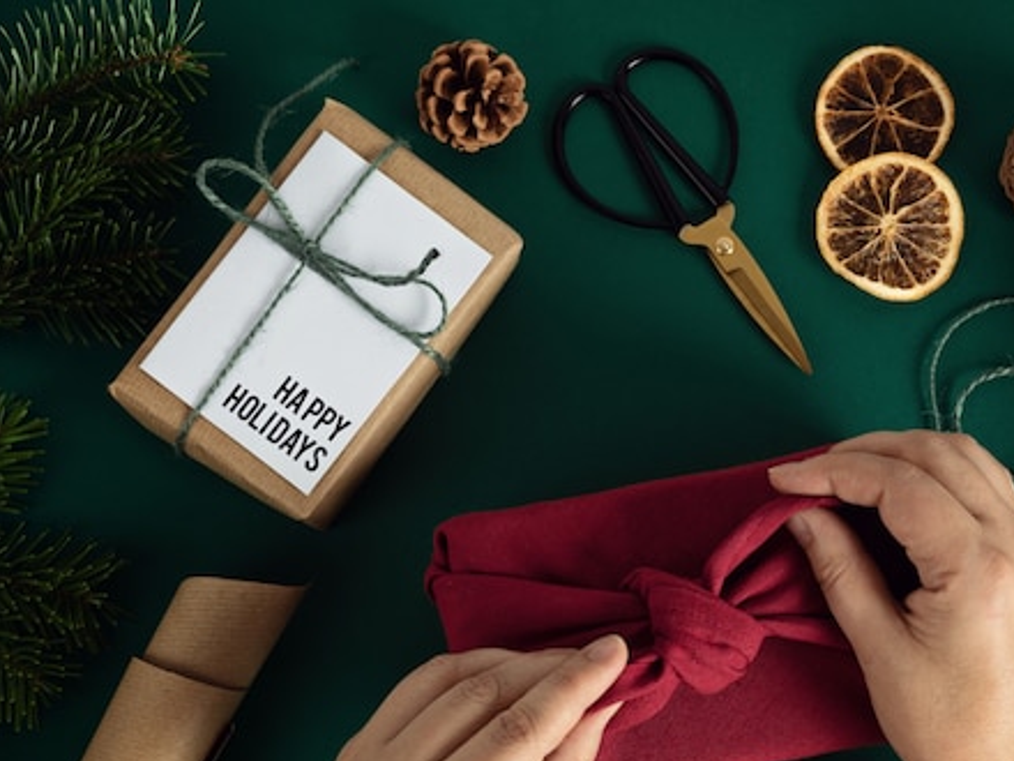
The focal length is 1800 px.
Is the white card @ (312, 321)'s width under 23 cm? Yep
